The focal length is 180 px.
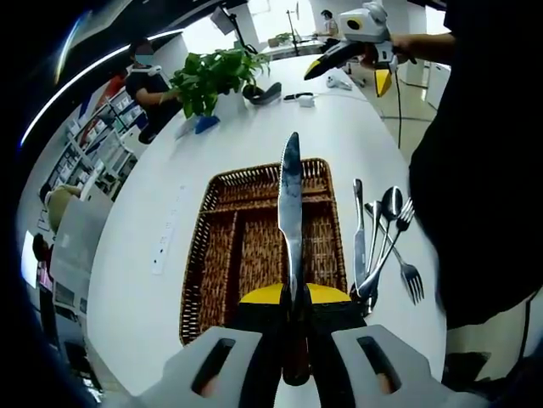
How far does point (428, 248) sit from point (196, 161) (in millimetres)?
655

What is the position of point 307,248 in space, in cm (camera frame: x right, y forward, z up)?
(3.1, 28.8, -6.5)

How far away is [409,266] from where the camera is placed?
9.07 inches

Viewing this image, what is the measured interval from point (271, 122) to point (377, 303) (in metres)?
0.562

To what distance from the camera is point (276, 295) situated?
0.095 m

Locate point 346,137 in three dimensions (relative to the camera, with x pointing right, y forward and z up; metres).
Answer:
(0.151, 0.426, 0.186)

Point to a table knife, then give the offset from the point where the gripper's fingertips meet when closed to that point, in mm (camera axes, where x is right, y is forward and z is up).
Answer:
(289, 222), offset (3, 6, 41)

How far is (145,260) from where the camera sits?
0.348m

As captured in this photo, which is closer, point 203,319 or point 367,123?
point 203,319

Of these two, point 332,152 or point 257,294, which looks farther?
point 332,152

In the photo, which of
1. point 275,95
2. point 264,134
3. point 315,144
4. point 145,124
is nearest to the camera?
point 315,144

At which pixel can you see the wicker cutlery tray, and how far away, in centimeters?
(220, 255), 31.1 centimeters

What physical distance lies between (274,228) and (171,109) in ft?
4.333

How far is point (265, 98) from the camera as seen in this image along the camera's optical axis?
60.9 cm

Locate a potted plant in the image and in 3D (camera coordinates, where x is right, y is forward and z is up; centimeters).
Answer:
[211,79], at (-25.0, 42.9, 41.7)

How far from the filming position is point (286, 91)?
689mm

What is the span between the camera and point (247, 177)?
0.371m

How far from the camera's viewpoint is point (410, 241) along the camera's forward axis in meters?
0.254

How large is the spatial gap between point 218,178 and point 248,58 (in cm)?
48.2

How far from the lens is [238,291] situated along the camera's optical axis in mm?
267
